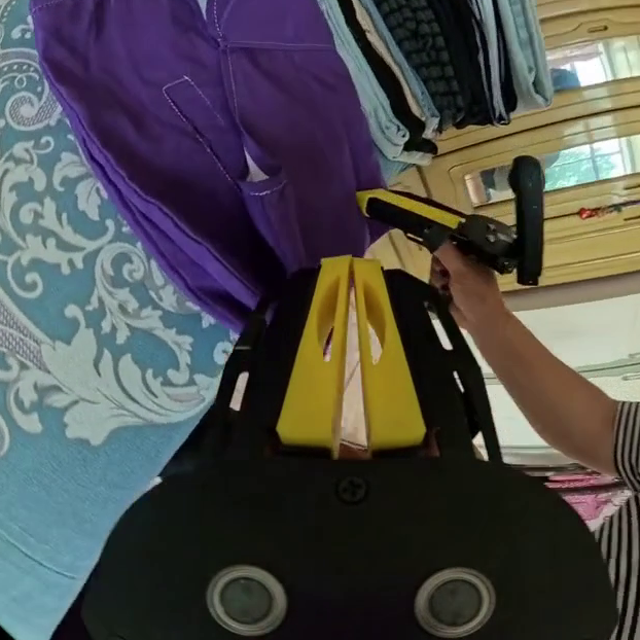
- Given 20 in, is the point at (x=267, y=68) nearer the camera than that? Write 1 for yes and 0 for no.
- 1
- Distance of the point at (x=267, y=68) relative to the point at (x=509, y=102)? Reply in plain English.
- approx 13.7 in
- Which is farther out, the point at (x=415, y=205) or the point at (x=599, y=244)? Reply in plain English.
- The point at (x=599, y=244) is farther.
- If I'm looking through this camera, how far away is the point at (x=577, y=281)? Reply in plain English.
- It's 36.7 in away.
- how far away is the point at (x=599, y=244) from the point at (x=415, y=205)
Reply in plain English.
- I'd say 44.2 in.
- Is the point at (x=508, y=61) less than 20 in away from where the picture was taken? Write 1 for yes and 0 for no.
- 1
